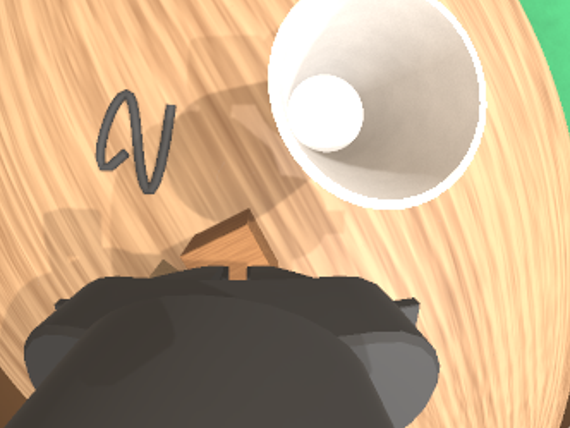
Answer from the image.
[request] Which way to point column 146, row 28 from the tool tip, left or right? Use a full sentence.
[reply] To line up with point column 146, row 28, the gripper must shift left.
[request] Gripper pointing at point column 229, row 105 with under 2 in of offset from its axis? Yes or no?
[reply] No.
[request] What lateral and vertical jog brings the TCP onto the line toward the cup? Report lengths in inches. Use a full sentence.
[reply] Aiming the tool tip at the cup without moving forward requires 2.9 in to the right and 3.5 in up.
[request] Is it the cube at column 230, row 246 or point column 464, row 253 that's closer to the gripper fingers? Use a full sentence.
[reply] Among the cube at column 230, row 246 and point column 464, row 253, the end effector's fingertips are closer to the cube at column 230, row 246.
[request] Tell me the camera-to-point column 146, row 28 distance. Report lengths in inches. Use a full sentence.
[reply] The z-distance from the camera to point column 146, row 28 is 6.9 in.
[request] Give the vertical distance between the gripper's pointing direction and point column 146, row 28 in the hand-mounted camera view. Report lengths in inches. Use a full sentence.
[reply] In the tool frame, the up-or-down offset from the tool line to point column 146, row 28 is 5.4 in up.
